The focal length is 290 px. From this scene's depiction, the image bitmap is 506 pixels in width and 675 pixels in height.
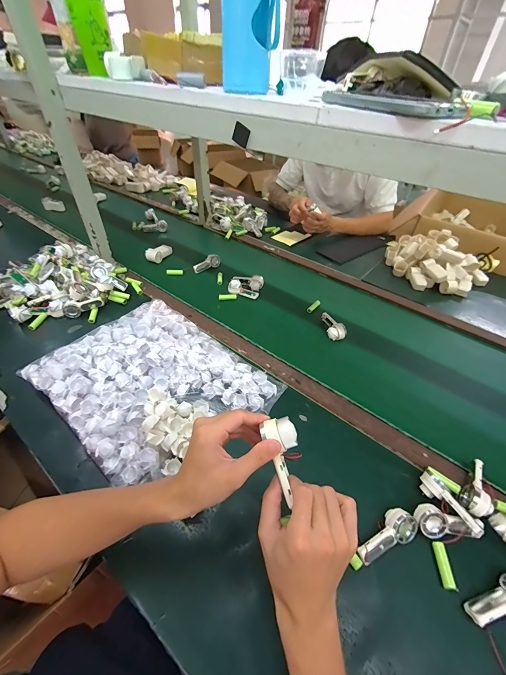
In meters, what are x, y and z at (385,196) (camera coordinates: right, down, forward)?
(0.518, -0.552, 1.117)

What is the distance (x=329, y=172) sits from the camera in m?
1.18

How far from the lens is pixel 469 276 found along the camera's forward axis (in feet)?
2.70

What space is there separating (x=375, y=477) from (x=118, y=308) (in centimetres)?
70.4

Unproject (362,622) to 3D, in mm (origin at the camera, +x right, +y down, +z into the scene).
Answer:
(134, 348, 350)

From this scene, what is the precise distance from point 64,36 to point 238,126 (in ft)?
1.62

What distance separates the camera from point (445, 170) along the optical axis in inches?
12.09

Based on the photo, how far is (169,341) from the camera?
1.905ft

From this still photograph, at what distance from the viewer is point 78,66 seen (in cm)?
62.7

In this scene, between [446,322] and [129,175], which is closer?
[446,322]

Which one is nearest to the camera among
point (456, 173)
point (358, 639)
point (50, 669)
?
point (456, 173)

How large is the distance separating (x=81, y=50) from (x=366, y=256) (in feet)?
3.01

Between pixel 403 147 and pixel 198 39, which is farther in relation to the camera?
pixel 198 39

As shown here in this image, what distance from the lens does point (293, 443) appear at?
323 millimetres

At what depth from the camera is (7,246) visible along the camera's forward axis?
3.850 feet

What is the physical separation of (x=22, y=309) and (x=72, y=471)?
0.47 metres

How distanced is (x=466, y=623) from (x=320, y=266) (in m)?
0.85

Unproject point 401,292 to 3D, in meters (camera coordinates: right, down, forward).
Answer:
(0.454, -0.138, 0.873)

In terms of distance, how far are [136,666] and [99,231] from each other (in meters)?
0.94

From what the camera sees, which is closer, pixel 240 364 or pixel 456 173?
pixel 456 173

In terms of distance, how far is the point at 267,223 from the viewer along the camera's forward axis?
1164mm

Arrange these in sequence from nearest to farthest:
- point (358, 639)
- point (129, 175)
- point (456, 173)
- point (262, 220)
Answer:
1. point (456, 173)
2. point (358, 639)
3. point (262, 220)
4. point (129, 175)

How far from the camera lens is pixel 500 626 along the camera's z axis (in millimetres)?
341
